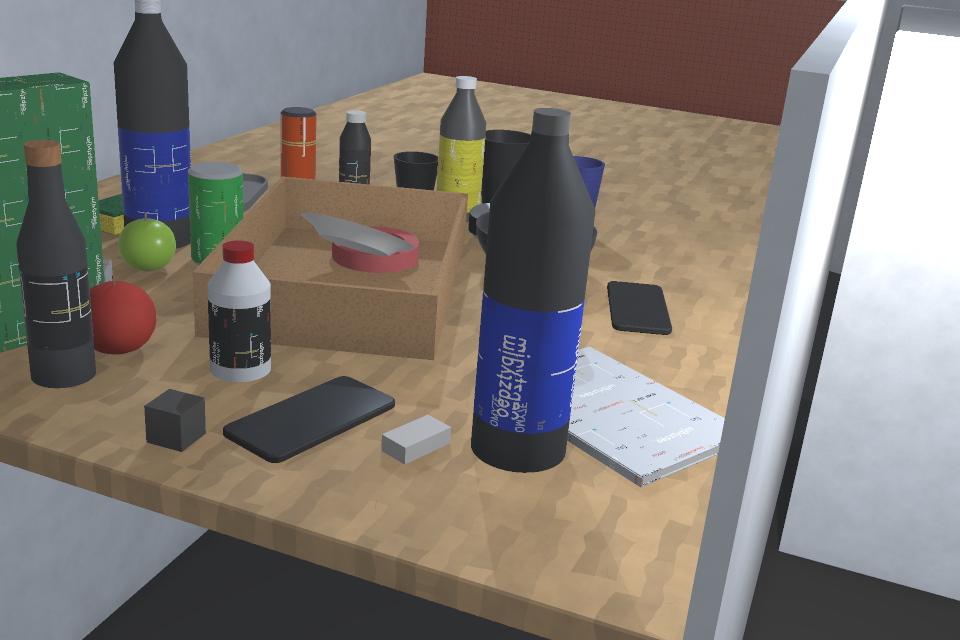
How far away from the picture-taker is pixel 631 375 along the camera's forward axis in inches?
43.01

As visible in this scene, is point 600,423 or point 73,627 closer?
point 600,423

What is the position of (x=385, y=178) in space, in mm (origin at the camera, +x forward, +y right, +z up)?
(1741, -158, 237)

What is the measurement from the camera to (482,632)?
1.91 metres

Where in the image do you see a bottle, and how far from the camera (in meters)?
(54,276), 0.953 meters

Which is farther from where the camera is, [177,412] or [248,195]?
[248,195]

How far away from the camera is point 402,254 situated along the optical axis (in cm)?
133.6

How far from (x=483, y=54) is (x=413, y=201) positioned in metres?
1.25

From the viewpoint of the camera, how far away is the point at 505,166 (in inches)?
62.29

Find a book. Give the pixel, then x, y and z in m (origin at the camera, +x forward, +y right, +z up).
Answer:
[637,421], at (1.000, 0.152, -0.098)

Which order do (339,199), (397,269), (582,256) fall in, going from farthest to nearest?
(339,199) > (397,269) > (582,256)

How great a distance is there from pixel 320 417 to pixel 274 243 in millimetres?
495

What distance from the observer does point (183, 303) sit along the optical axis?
1.20 meters

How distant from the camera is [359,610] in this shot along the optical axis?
6.375 ft

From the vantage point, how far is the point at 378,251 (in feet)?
4.17

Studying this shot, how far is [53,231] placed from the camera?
944 millimetres

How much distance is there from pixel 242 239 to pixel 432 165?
0.40m

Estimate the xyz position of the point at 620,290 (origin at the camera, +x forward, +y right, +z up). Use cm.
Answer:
(132.3, 17.9, 3.8)

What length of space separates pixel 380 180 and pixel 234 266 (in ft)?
2.46
